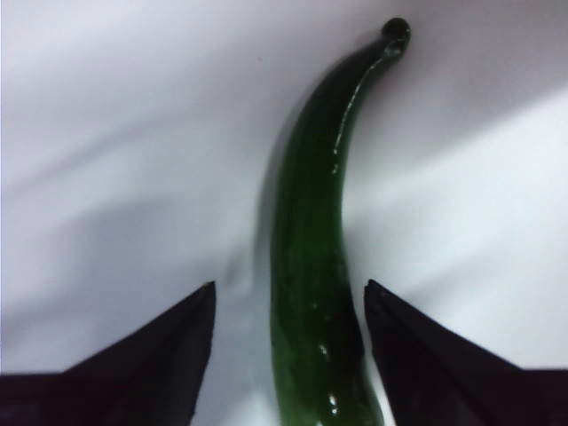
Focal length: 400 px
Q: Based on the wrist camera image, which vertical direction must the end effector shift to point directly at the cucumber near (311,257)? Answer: Up
